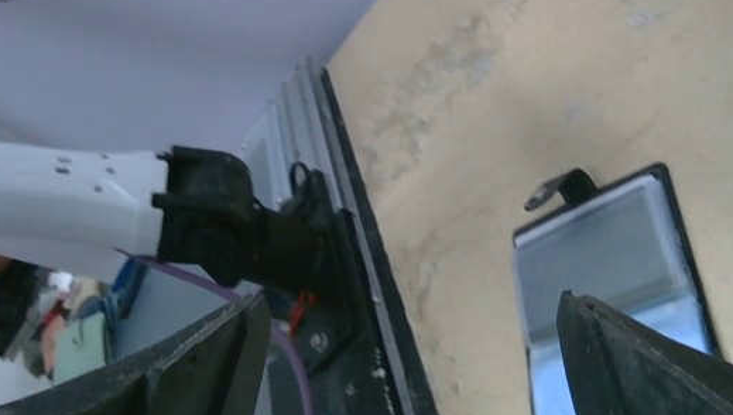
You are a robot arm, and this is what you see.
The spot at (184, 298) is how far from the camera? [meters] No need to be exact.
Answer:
Somewhere near 0.77 m.
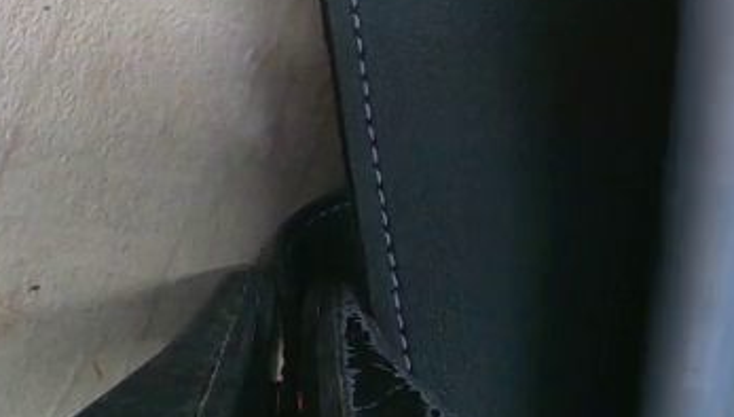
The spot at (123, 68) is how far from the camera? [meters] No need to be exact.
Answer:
Somewhere near 0.13 m.
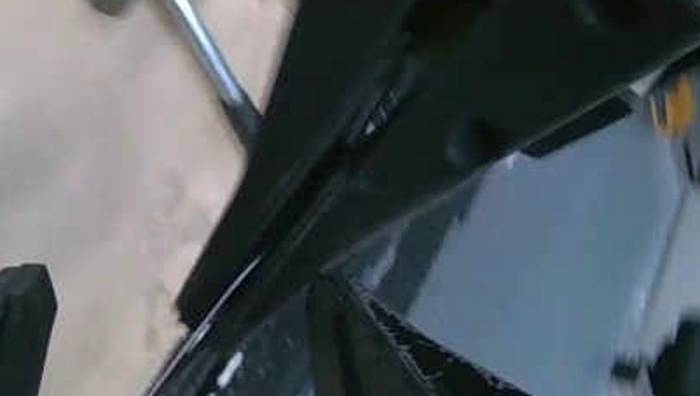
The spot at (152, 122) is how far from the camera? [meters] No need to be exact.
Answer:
Somewhere near 0.31 m.
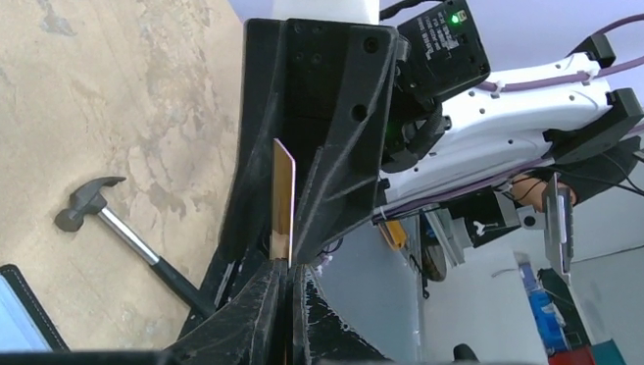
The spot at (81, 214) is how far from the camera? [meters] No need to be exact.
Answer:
Somewhere near 0.30 m.
